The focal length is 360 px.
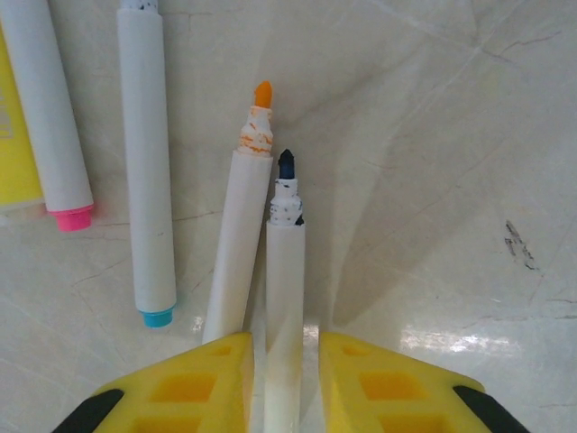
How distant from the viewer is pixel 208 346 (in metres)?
0.080

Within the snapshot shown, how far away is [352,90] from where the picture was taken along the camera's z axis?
7.7cm

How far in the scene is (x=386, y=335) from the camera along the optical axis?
9.3 cm

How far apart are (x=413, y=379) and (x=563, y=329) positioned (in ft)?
0.163

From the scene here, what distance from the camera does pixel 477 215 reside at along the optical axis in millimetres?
82

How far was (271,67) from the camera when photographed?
0.078m

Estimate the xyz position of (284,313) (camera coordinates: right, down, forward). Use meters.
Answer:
(0.000, 0.023, 0.085)

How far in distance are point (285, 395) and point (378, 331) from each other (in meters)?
0.029

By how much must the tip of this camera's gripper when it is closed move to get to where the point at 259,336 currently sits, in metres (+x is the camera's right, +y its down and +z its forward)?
(-0.007, -0.003, 0.004)

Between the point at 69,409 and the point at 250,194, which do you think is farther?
the point at 69,409

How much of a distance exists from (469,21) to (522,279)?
60mm

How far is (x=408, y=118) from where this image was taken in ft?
0.255

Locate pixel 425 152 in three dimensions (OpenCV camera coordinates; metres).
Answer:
(0.032, -0.015, 0.079)

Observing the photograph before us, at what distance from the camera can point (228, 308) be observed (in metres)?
0.089

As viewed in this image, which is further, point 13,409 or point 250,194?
point 13,409

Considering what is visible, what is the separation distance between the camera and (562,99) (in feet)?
0.242

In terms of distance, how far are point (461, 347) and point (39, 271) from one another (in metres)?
0.117

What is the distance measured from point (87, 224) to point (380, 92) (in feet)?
0.250

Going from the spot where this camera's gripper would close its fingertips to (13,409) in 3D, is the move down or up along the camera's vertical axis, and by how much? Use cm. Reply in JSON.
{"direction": "down", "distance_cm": 2.7}

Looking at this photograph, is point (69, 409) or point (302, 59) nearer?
point (302, 59)

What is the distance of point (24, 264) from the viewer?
3.87 inches

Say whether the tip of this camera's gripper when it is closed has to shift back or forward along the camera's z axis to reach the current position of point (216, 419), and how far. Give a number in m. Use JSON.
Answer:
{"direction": "back", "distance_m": 0.038}

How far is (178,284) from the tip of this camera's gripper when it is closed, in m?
0.034

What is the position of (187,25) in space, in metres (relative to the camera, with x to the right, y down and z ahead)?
(-0.021, -0.042, 0.077)
